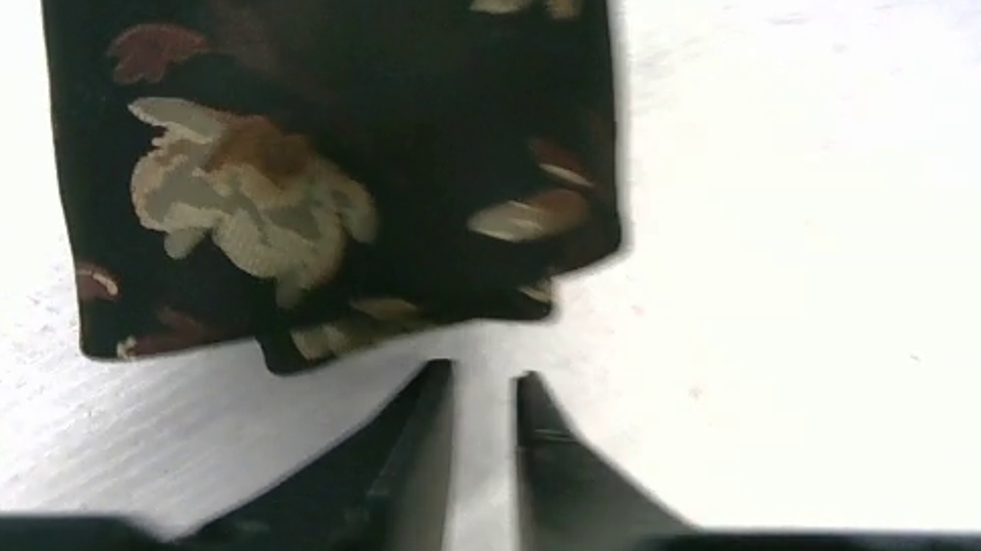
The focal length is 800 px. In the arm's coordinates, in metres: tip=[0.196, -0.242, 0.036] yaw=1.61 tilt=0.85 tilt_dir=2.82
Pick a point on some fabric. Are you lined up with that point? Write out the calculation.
Fabric: at (331, 41)
Spot straight below the gripper: (442, 359)
Error right in the image ~ -0.031 m
Error up in the image ~ 0.054 m
Image right, in the arm's axes = (cos(yaw), sin(yaw)) = (cos(1.61), sin(1.61)) = (-0.039, 0.999)
Image up, in the arm's axes = (-sin(yaw), cos(yaw)) = (-0.999, -0.039)
Move = error right * image right + error up * image up = -0.031 * (-0.039, 0.999) + 0.054 * (-0.999, -0.039) = (-0.053, -0.033) m
New position = tip + move = (0.196, -0.242) + (-0.053, -0.033) = (0.143, -0.275) m
Distance to move = sqrt((-0.053)**2 + (-0.033)**2) = 0.062 m
Lined up (within 0.02 m)? 0.062 >= 0.02, so no
